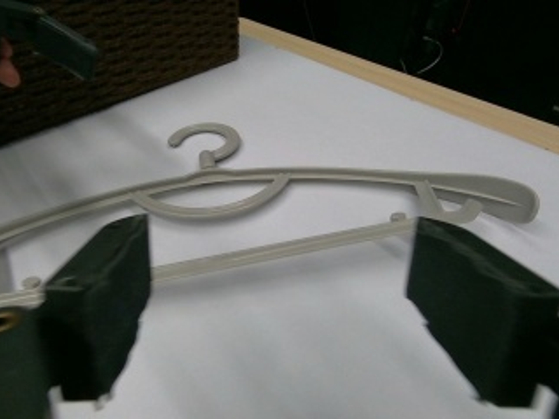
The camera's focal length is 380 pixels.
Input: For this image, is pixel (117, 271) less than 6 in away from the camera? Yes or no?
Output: yes
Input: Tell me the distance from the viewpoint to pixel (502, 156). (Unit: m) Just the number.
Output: 0.340
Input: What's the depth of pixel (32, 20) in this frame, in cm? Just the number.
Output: 21.8
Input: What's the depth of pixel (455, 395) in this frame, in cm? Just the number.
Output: 19.2
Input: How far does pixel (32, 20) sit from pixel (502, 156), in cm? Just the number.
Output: 36.8
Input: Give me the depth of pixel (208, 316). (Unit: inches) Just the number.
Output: 8.4
